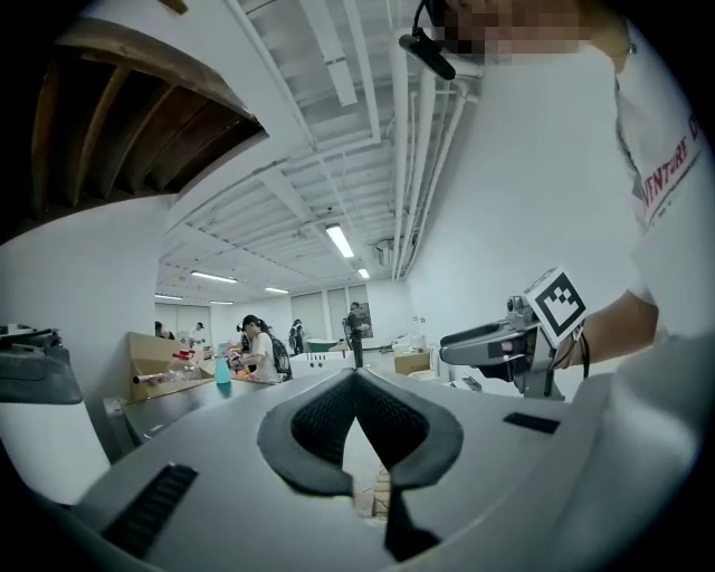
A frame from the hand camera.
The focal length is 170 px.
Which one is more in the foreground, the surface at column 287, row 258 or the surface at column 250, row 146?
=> the surface at column 250, row 146
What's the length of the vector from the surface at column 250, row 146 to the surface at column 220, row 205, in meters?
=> roughly 1.15 m
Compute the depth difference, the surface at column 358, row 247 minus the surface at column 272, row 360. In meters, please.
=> roughly 2.04 m
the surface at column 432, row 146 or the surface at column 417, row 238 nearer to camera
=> the surface at column 432, row 146
